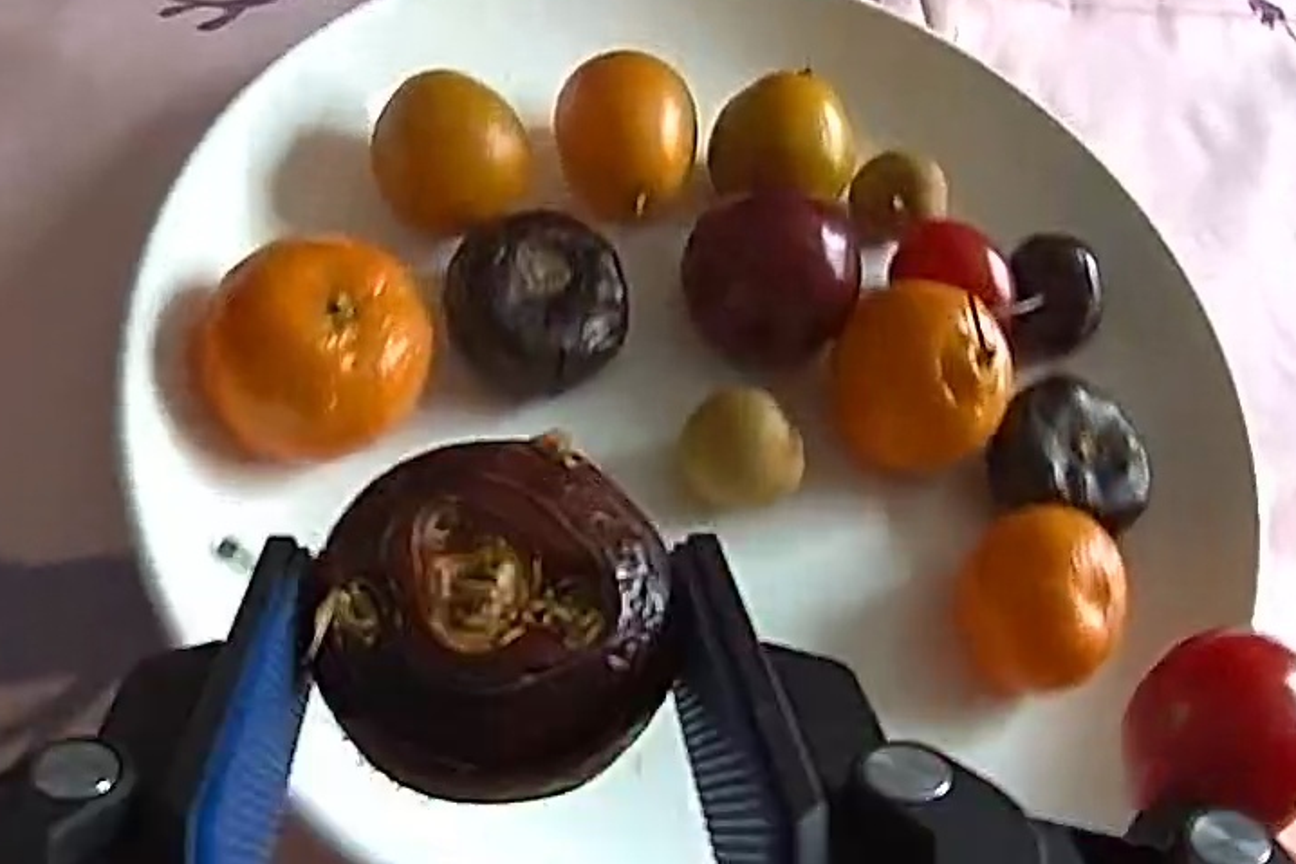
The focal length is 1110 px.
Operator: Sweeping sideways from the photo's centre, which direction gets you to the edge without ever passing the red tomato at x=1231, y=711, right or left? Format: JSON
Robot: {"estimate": "left"}
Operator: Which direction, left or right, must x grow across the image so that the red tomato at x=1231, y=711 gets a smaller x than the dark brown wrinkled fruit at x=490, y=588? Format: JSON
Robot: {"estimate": "left"}
